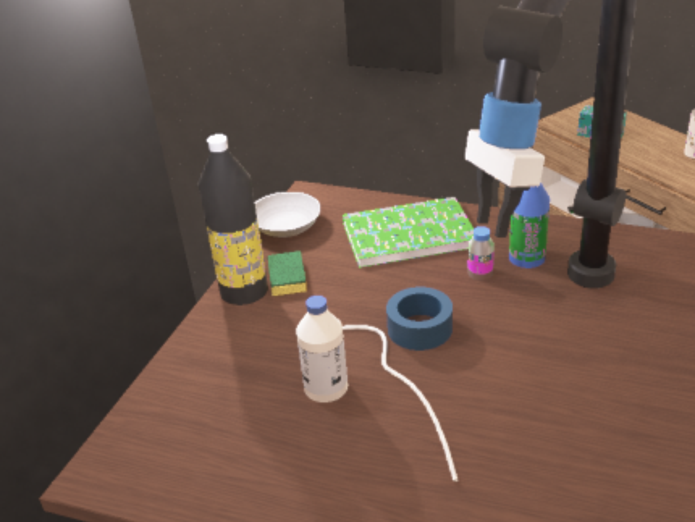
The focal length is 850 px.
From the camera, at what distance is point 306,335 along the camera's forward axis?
1264 mm

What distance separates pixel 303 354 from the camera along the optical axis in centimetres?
128.7

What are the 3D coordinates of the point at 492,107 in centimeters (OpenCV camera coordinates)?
(17.1, -18.2, 99.5)

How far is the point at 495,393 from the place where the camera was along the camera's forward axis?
1313 millimetres

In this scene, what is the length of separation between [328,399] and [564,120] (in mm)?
1542

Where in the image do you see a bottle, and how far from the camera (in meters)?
(322,353), 1.269 meters

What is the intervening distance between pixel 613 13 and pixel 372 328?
2.092 ft

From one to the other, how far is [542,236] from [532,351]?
25.5cm

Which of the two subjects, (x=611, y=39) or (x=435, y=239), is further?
(x=435, y=239)

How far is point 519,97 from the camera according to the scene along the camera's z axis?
98.5cm

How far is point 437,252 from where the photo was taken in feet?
5.353

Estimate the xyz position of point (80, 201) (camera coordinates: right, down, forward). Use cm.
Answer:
(-53.7, -12.0, 175.1)

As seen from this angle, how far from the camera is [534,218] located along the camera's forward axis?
59.48 inches

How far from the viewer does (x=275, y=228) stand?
5.706 ft

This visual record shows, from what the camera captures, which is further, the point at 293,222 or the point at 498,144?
the point at 293,222

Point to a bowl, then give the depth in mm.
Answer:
(286, 214), 1777 mm

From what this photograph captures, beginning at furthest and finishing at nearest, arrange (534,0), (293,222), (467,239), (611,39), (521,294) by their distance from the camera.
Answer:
1. (293,222)
2. (467,239)
3. (521,294)
4. (611,39)
5. (534,0)

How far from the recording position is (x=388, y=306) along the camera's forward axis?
1435 mm

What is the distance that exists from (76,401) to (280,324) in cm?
60.2
